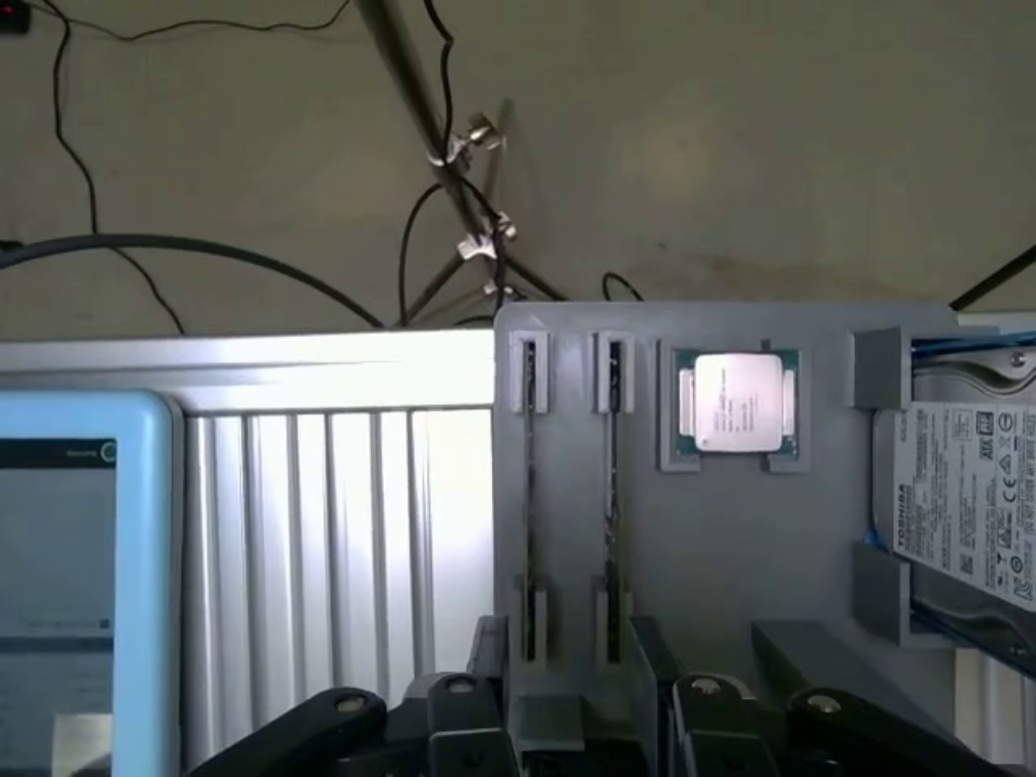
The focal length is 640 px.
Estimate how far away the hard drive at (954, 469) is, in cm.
22.9
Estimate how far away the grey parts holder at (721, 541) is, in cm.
28.6
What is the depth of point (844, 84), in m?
1.12
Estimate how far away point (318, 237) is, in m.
1.13
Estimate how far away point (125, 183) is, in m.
1.14
